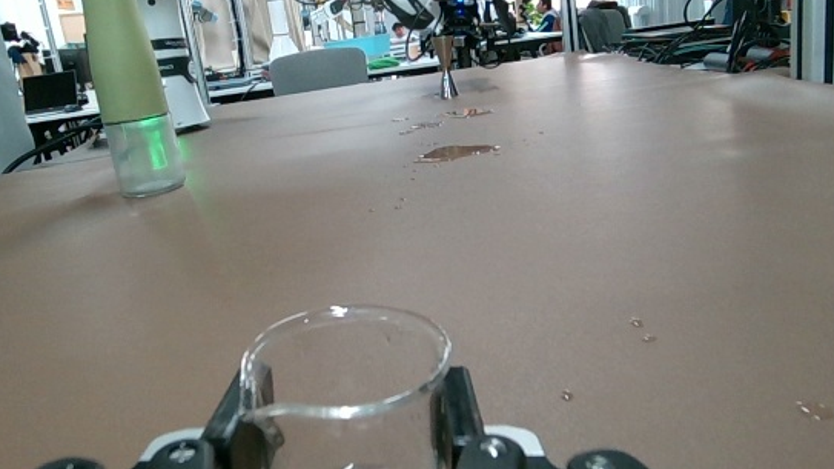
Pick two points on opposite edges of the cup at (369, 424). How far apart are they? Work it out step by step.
Real span ≈ 4.1 cm
Edges: (254, 424), (440, 424)
Span in pixels = 440 - 254 = 186 px
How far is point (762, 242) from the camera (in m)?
0.31
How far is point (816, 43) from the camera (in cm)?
65.0
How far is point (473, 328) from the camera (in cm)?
26.8
